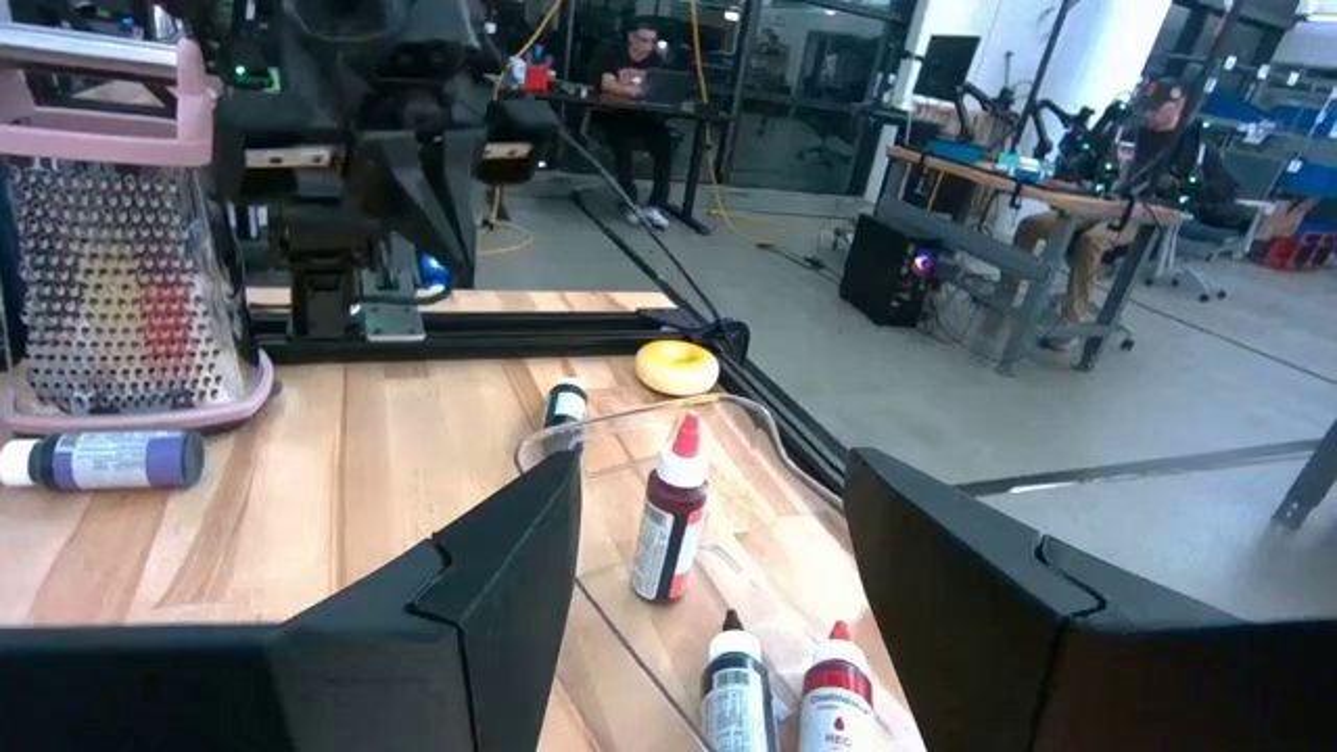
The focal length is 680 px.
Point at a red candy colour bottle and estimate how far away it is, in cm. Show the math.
Location: (838, 723)
Edges: (805, 686), (870, 686)
Apparent size = 870 − 805 = 65 px
True size ≈ 3.3 cm
Distance from the camera = focal length × true size ÷ apparent size = 680 × 3.3 ÷ 65 = 34.5 cm
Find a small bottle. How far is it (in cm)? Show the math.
Location: (128, 458)
Edges: (101, 432), (102, 487)
Apparent size = √((102 − 101)² + (487 − 432)²) = 55 px
True size ≈ 3.3 cm
Distance from the camera = focal length × true size ÷ apparent size = 680 × 3.3 ÷ 55 = 40.8 cm
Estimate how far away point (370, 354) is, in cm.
62.1
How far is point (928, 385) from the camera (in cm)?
304.9
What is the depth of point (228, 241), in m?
0.474
